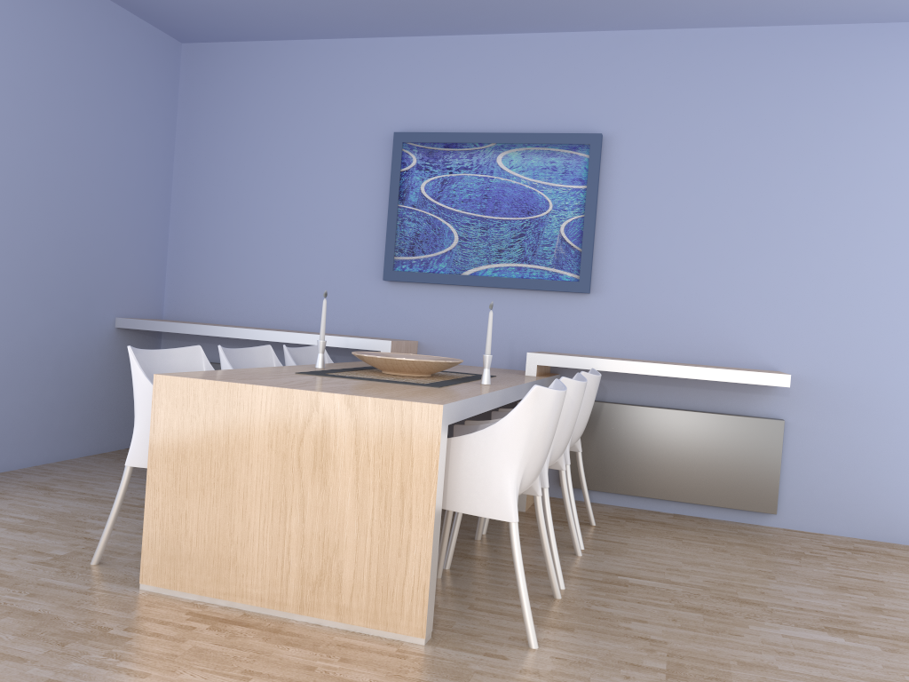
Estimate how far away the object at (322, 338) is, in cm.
349.6
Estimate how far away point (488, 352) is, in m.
3.26
